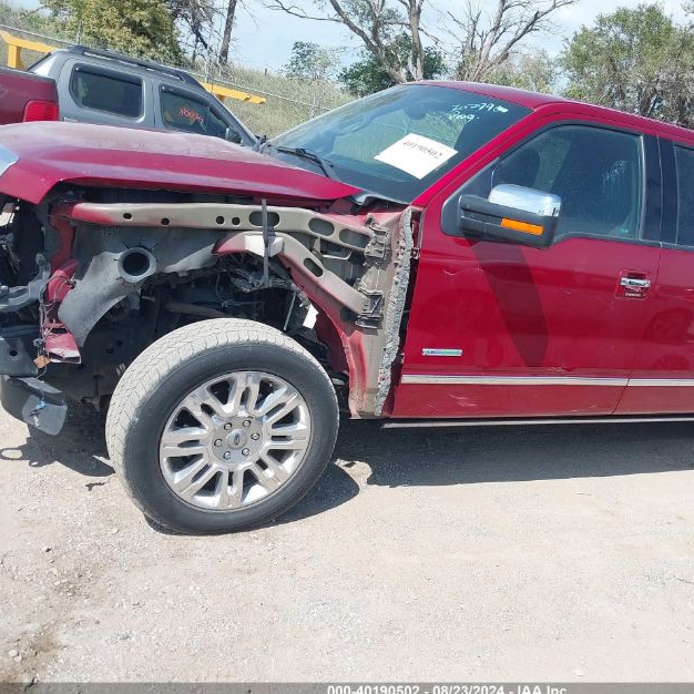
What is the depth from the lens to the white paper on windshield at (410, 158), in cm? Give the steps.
Opposite edges: (374, 157), (457, 152)
Physical size across the view ≈ 39.5 cm
Size in pixels = √((457 − 374)² + (157 − 152)²) = 83 px
Focal length ≈ 770 px
Depth = focal length × physical size / size in pixels = 770 × 39.5 / 83 = 366.4 cm
